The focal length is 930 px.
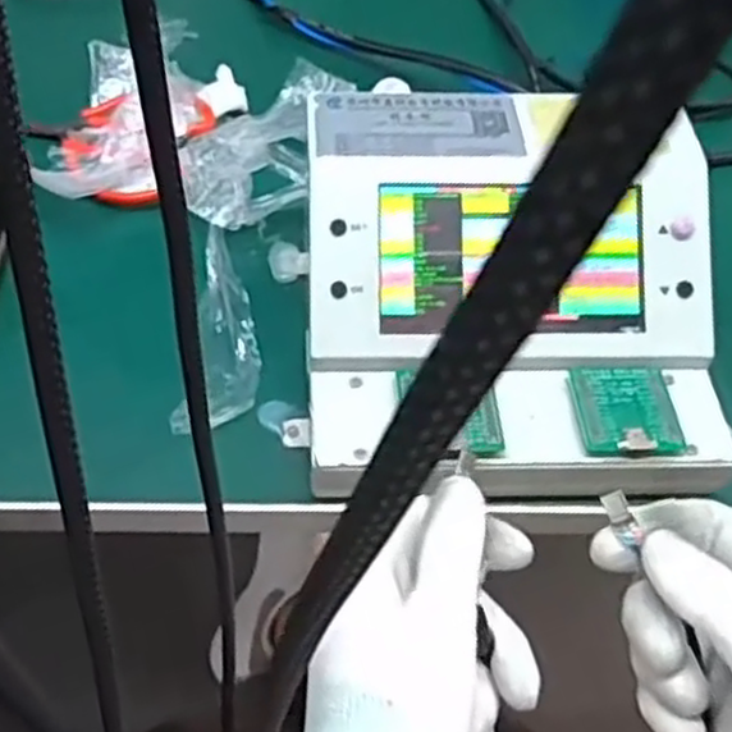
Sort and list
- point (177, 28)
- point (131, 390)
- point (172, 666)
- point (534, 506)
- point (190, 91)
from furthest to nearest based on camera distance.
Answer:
point (172, 666) → point (177, 28) → point (190, 91) → point (131, 390) → point (534, 506)

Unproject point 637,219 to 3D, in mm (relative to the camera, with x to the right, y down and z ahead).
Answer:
(114, -62, 393)

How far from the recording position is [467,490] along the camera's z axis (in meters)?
0.339

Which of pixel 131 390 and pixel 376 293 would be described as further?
pixel 131 390

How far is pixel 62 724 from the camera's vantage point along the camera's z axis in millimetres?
521

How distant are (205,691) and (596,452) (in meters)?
0.390

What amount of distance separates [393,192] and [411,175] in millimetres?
10

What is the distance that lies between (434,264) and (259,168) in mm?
125

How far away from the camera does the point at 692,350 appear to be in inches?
15.57

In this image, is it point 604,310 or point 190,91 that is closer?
point 604,310

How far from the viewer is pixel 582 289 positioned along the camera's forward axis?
1.306 feet

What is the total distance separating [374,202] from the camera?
0.385 m

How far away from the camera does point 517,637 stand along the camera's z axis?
0.345 meters

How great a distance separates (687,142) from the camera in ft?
1.319

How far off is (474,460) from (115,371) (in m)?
0.176

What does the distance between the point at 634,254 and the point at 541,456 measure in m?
0.097

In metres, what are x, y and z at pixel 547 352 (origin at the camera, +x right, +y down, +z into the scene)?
(0.075, -0.006, 0.392)

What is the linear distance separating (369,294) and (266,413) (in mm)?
69

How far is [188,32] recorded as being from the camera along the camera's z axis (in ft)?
1.830

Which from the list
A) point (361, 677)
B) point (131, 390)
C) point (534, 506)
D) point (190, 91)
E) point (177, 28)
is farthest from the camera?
point (177, 28)

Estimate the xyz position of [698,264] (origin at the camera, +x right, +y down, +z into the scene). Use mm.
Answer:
(139, -43, 395)

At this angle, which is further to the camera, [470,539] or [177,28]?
[177,28]

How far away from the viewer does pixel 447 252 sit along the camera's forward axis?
0.391m
